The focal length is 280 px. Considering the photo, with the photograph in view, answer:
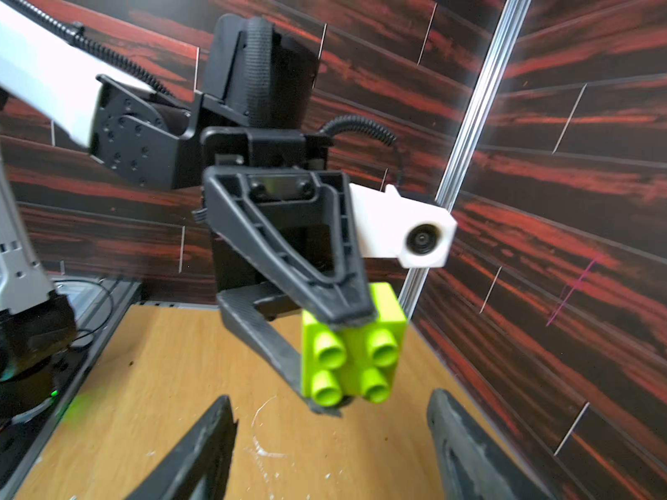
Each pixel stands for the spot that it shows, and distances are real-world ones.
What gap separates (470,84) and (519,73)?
106 mm

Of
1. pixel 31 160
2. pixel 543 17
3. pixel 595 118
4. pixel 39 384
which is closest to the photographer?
pixel 39 384

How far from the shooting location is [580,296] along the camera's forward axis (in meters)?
0.481

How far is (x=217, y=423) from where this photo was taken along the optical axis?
8.5cm

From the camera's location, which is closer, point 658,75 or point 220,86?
point 220,86

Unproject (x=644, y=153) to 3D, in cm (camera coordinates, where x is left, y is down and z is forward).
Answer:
(-46.8, -13.6, 43.2)

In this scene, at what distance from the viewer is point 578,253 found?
49.3 centimetres

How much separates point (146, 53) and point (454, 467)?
726 mm

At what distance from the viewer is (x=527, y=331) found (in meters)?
0.552

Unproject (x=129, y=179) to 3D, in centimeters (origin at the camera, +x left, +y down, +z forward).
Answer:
(15.0, -4.8, 20.1)

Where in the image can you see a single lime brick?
(354, 354)

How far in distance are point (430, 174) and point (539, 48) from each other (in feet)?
1.066

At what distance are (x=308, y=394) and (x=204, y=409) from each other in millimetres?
434

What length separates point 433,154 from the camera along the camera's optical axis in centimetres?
76.1

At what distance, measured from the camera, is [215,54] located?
0.594 feet

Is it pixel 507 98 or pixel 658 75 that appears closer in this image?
pixel 658 75

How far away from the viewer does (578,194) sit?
1.658 feet

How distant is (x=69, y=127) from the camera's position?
20.3 cm
